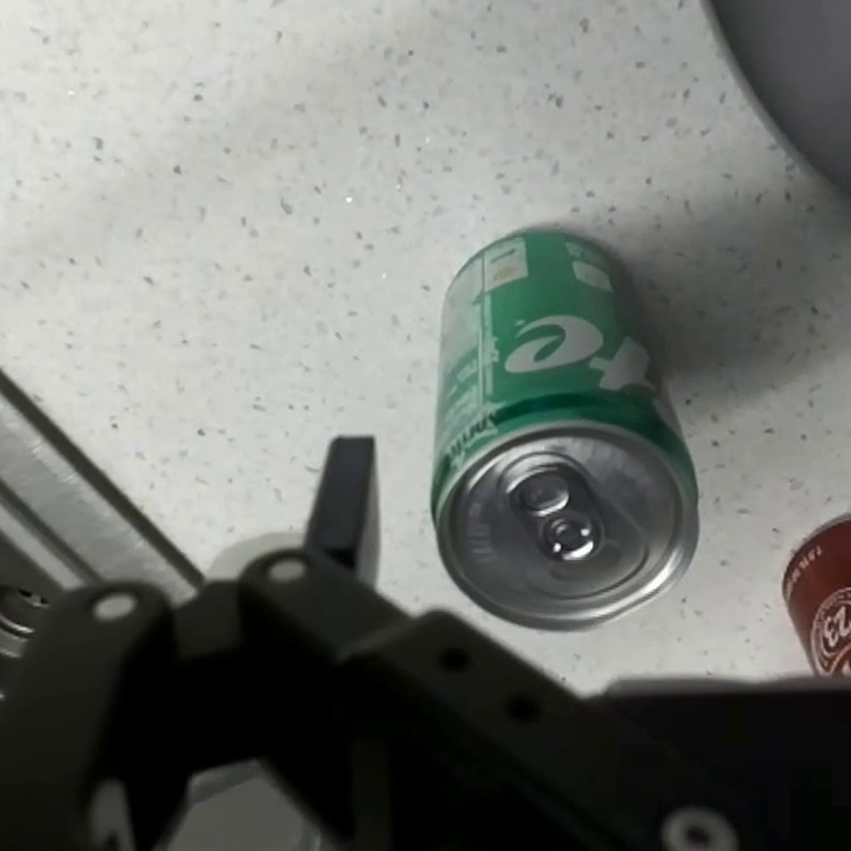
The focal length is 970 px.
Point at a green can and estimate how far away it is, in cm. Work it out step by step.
Position in the image: (563, 482)
Edges: (436, 430), (678, 430)
Span in the image = 678 - 436 = 242 px
Physical span ≈ 5.1 cm
Distance from the camera = focal length * physical span / span in the image = 970 * 5.1 / 242 = 20.4 cm
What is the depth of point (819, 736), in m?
0.088
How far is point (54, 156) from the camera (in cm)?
26.7
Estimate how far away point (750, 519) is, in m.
0.332
